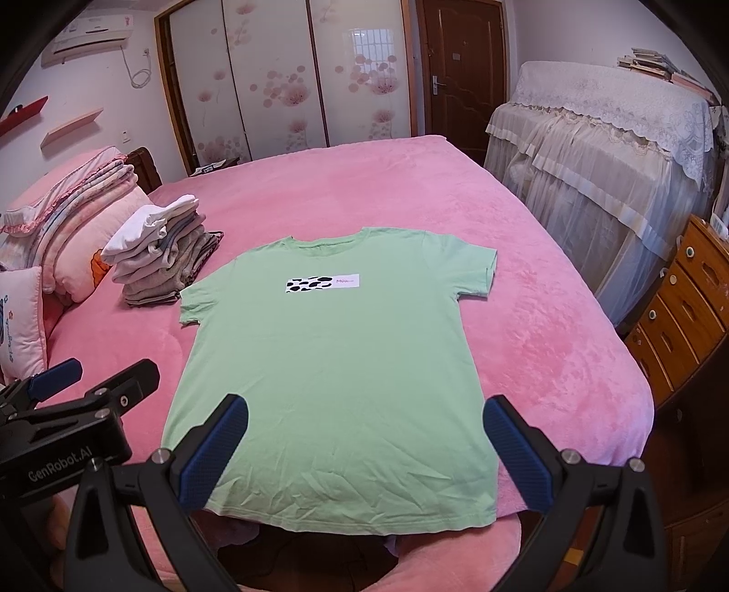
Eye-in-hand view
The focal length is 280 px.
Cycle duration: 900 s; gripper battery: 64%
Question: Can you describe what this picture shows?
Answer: A bedroom seen from behind black gripper jaws, with a light green T-shirt spread out on a pink bed and a stack of folded clothes beside it.

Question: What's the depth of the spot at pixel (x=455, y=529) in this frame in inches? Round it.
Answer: Maybe 9 inches.

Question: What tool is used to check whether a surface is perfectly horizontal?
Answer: A spirit level

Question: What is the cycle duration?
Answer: 900 s

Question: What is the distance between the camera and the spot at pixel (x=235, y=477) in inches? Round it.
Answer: I'd estimate 11 inches.

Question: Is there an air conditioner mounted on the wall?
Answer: Yes, at the upper left.

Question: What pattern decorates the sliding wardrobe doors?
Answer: The doors have a pinkish floral pattern on a pale background.

